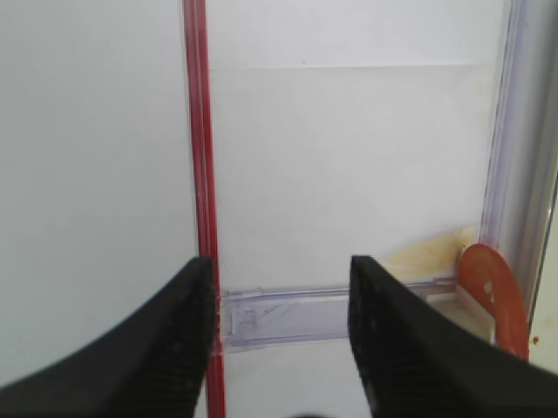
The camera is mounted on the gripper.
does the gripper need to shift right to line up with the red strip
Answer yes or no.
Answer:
no
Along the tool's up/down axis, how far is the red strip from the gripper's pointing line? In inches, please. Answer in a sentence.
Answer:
In the wrist view, the vertical jog that puts the tool tip in line with the red strip is 1.7 inches up.
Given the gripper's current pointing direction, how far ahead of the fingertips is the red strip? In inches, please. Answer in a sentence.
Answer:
Depth-wise, along the approach, the red strip lies in front of the fingers by 4.6 inches.
